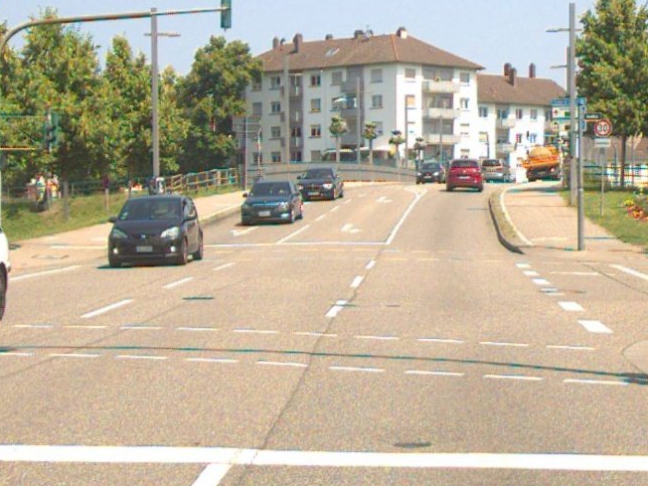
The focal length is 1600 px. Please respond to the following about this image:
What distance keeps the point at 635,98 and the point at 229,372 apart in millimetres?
61312

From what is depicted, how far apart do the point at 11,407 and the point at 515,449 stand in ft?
12.3

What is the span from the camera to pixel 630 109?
72.3m

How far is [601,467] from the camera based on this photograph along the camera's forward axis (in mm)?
9093

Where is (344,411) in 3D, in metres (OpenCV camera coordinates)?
(0.14, 1.13, 11.35)

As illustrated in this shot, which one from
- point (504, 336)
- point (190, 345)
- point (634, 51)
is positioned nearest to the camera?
point (190, 345)

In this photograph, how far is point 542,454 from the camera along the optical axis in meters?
9.43

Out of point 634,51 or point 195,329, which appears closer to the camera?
point 195,329

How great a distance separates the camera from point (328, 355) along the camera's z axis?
50.0ft

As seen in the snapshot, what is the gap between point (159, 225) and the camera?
34806 mm

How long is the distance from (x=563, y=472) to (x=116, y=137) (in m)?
56.1

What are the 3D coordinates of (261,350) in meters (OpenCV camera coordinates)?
(-0.59, 0.98, 15.51)

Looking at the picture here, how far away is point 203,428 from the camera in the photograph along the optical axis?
10.5 meters

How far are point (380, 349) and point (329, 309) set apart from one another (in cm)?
557

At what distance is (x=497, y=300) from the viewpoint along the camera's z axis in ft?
75.5

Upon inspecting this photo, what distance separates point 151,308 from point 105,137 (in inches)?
1645

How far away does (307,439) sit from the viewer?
33.1 feet

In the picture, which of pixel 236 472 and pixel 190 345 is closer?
pixel 236 472

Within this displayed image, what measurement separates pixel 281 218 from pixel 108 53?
1878cm

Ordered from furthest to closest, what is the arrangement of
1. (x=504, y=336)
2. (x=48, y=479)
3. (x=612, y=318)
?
(x=612, y=318) > (x=504, y=336) > (x=48, y=479)

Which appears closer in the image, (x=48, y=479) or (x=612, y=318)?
(x=48, y=479)

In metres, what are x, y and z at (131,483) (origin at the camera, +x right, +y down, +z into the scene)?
(-0.99, 1.19, 8.49)

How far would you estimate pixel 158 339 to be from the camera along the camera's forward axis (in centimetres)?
1672
